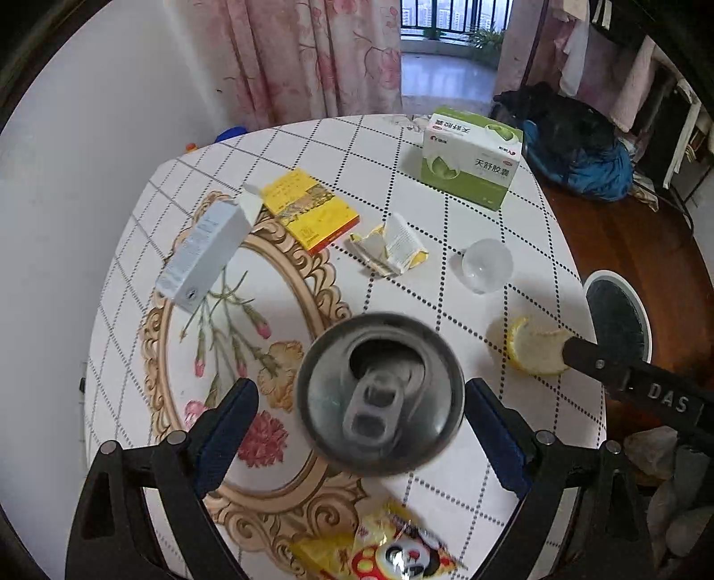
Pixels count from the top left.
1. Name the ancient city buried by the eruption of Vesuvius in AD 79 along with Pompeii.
Herculaneum
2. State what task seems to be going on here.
The gripper seems to be picking up or moving an opened drink can on a cluttered table.
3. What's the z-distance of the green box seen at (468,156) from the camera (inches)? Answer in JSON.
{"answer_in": 7.6}
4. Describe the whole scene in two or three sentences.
A black gripper is around an opened drink can above a table with a patterned white cover. Small boxes, wrappers, a clear round item and a pale yellow piece that looks like fruit peel lie on the table. Pink floral curtains, hanging clothes and a balcony railing are visible in the background.
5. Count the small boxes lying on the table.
Three
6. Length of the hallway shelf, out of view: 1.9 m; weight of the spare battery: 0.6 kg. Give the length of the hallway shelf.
The hallway shelf is 1.9 m long.
